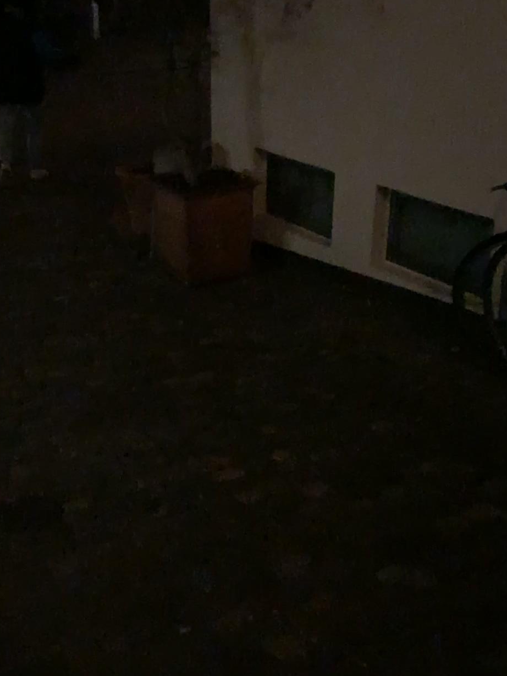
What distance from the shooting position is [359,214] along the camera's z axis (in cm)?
463

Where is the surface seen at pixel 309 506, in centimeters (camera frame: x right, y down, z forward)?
(17, 51, 264)

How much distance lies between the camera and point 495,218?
3.81m

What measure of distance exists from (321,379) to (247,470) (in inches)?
32.8

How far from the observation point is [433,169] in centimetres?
407

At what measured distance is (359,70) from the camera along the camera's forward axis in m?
4.32

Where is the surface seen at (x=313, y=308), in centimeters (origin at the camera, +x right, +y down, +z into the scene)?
(31, -15, 448)

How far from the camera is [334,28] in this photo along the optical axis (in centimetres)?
441

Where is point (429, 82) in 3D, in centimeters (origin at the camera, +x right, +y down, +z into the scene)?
(80, -116, 394)

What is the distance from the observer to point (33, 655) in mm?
2008

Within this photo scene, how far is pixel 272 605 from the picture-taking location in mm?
2180

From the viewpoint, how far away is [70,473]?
9.30 feet

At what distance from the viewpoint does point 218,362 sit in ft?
12.4
